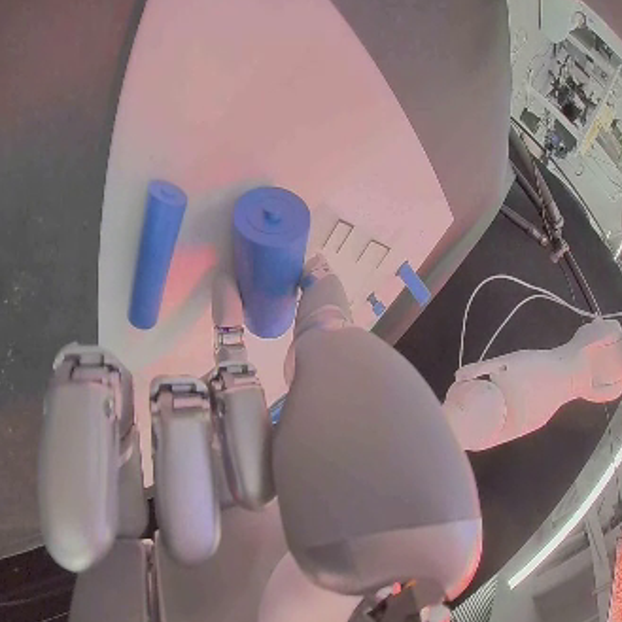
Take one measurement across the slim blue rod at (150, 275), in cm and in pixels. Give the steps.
Actual size ≈ 5.0 cm
Endpoints: (140, 328), (169, 184)
Size in pixels = √((169 - 140)² + (328 - 184)²) = 147 px
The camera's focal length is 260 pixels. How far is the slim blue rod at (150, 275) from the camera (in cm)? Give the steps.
Depth = focal length · actual size / size in pixels = 260 · 5.0 / 147 = 8.8 cm
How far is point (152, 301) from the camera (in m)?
0.10
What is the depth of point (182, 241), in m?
0.10
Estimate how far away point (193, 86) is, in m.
0.06
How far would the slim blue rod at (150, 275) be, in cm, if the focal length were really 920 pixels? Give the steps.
Depth = focal length · actual size / size in pixels = 920 · 5.0 / 147 = 31.3 cm
